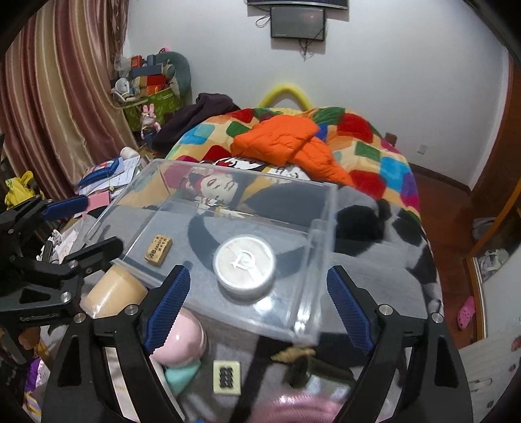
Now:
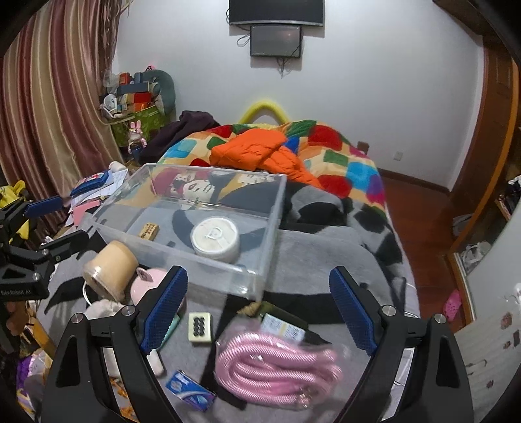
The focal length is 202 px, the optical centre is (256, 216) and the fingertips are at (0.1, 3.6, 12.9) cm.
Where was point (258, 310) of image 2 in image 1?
[297, 360]
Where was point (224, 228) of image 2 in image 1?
[256, 253]
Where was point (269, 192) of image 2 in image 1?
[311, 204]
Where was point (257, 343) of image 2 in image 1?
[300, 409]
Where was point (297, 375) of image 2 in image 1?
out of view
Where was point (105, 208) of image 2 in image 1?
[110, 211]
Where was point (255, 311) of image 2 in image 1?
[293, 360]
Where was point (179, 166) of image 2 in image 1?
[195, 156]
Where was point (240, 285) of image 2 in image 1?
[276, 326]
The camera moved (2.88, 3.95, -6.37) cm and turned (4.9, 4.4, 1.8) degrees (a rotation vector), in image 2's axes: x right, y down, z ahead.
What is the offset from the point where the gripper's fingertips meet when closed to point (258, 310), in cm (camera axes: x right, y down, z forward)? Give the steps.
Match in image 1: (297, 360)
Lens distortion: too large to triangulate
Depth by eye ≈ 20.5 cm
Right of the camera ≈ 0.2 cm
Down from the camera ≈ 10.4 cm
Offset = (right, down, depth) − fingertips = (0.2, 10.4, 20.5) − (0.1, 3.6, 12.9) = (0.1, 6.8, 7.6) cm
If I closed now, would that point be between the fingertips? no
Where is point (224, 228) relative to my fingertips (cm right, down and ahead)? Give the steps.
Match in image 1: (256, 253)
Lens distortion: small
With the camera's turn undone = (256, 253) rotated by (-4.9, -4.4, -1.8) degrees = (242, 272)
Disparity in y = 272 − 228 = 44 px
Pixels from centre = 272 − 216 = 56 px
Depth = (focal length × move down − pixels from centre × move ahead) ÷ disparity = (202 × 3.95 − 56 × (-6.37)) ÷ 44 = (797.9 − (-356.72)) ÷ 44 = 1154.62 ÷ 44 = 26.2 cm
Right of the camera ≈ -4.3 cm
Down from the camera ≈ 1.7 cm
Offset = (right, down, depth) − fingertips = (-4.3, 1.7, 26.2) − (0.1, 3.6, 12.9) = (-4.4, -1.9, 13.3) cm
If I closed now, would that point be between the fingertips? no
